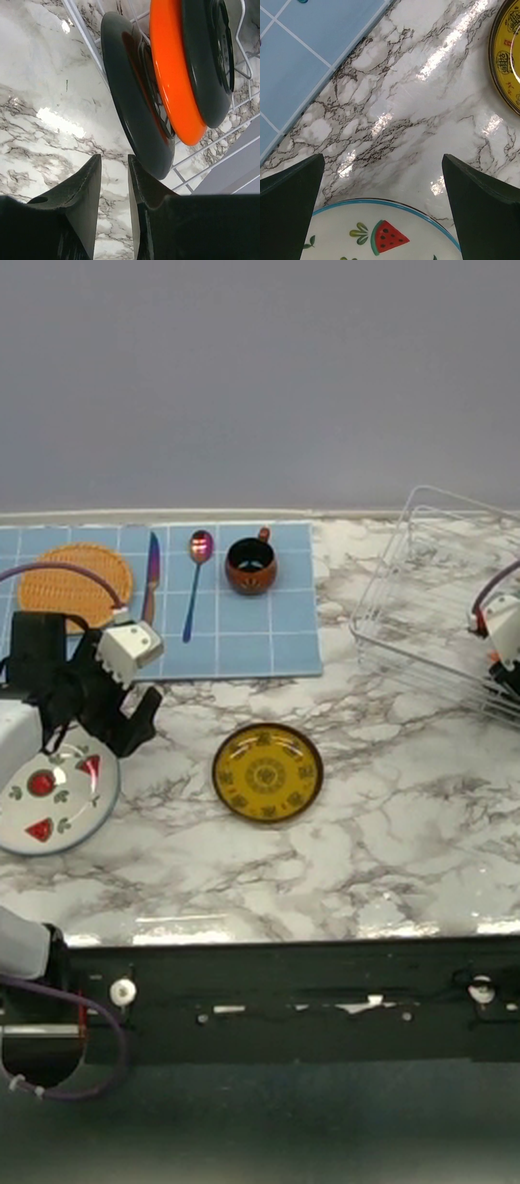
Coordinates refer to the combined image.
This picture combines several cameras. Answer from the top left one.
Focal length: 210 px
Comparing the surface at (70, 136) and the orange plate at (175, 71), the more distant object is the surface at (70, 136).
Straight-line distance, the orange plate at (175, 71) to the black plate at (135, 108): 4.3 cm.
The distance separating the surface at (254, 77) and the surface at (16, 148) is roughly 35.2 cm.
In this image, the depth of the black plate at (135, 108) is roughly 13.4 cm.
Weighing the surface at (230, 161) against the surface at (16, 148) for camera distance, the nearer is the surface at (16, 148).
